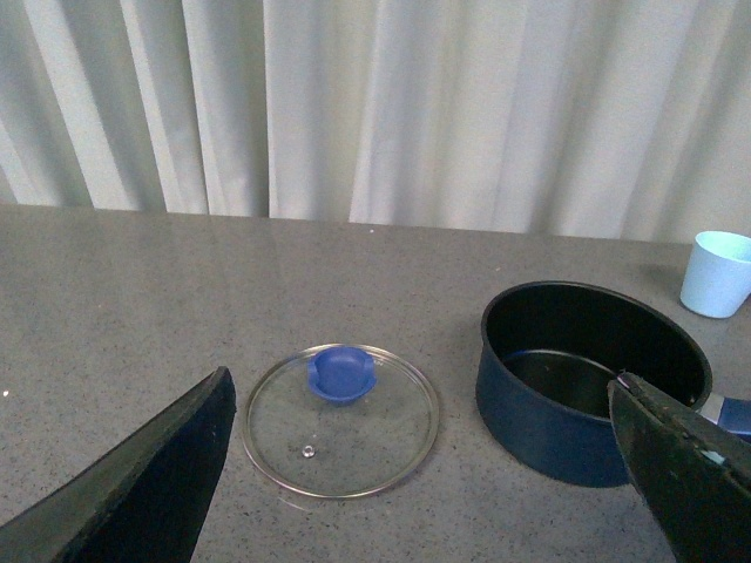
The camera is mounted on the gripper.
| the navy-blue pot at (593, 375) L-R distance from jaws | right by 20.2 cm |
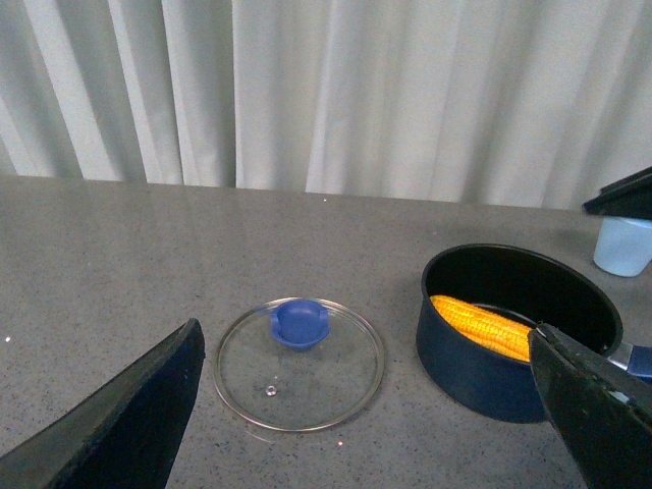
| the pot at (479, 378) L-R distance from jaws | right by 11.8 cm |
